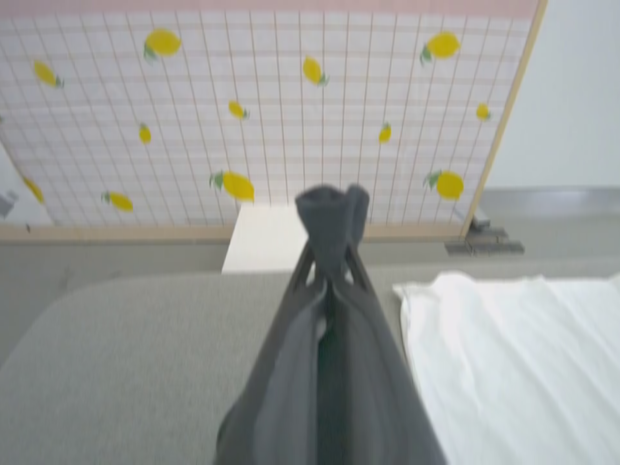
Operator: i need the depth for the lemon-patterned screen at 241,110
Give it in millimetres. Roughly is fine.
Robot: Close to 751 mm.
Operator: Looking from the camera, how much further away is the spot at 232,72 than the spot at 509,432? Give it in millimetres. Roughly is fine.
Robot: By about 427 mm.
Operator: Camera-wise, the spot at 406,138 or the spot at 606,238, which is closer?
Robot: The spot at 406,138 is nearer.
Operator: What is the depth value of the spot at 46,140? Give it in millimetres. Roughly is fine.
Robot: The camera is 795 mm from the spot at 46,140.
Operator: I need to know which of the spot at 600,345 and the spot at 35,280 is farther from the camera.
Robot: the spot at 35,280
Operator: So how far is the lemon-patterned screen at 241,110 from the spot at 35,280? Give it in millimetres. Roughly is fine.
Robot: I'd say 800 mm.
